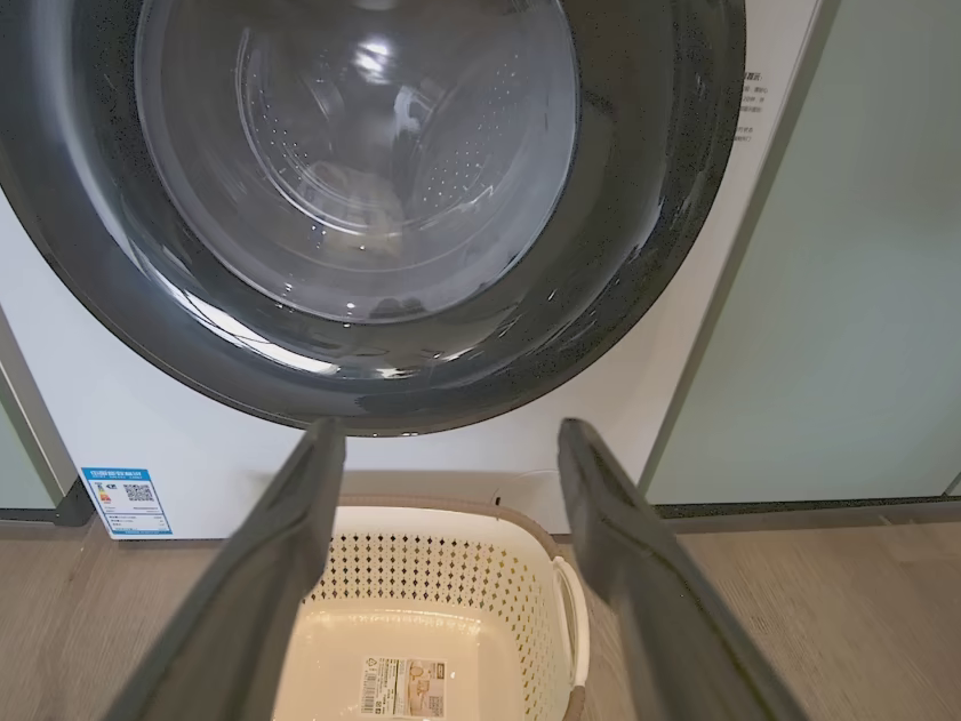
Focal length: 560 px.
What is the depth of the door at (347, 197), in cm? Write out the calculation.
Real size ≈ 47.1 cm
Edge pixels: (8, 197), (714, 197)
Apparent size = 714 - 8 = 706 px
Distance from the camera = focal length × real size / apparent size = 560 × 47.1 / 706 = 37.4 cm
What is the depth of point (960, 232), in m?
0.465
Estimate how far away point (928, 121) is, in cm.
40.3
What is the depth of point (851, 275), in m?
0.482
